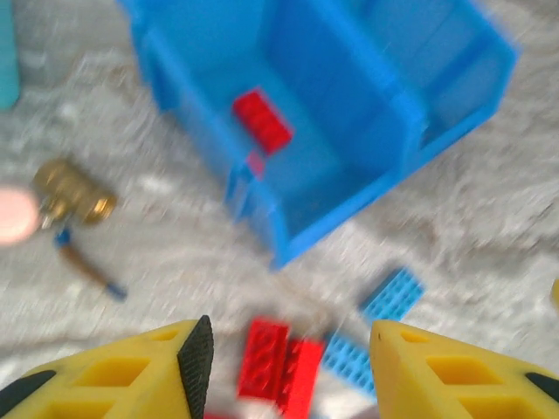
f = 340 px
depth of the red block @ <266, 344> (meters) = 0.292
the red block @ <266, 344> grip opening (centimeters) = 3.4
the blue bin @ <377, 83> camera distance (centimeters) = 28.1
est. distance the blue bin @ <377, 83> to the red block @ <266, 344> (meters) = 0.238
